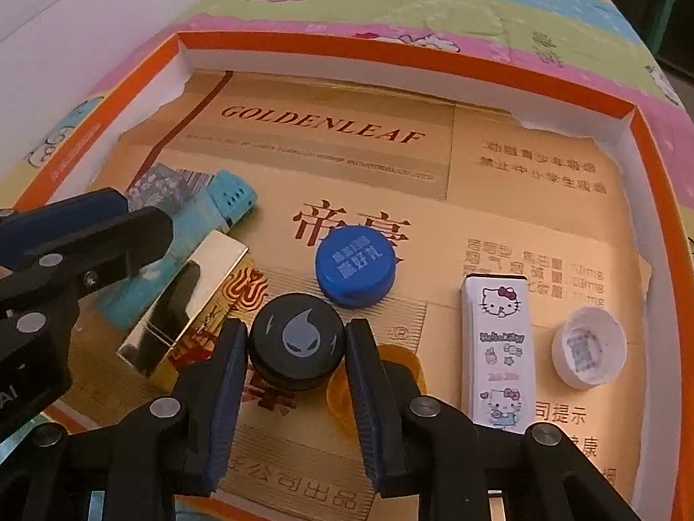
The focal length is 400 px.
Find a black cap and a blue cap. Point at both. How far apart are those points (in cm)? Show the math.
Black cap: at (297, 343), depth: about 11.4 cm
Blue cap: at (355, 263), depth: about 14.0 cm
Gap across the image: about 2.9 cm
Depth gap = 14.0 - 11.4 = 2.6 cm
Distance = sqrt(gap across the image^2 + depth gap^2) = sqrt(2.9^2 + 2.6^2) = 3.9 cm
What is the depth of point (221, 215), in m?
0.160
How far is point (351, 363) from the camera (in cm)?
10.3
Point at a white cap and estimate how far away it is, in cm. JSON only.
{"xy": [590, 349], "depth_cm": 11.3}
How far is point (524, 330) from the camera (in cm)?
11.9
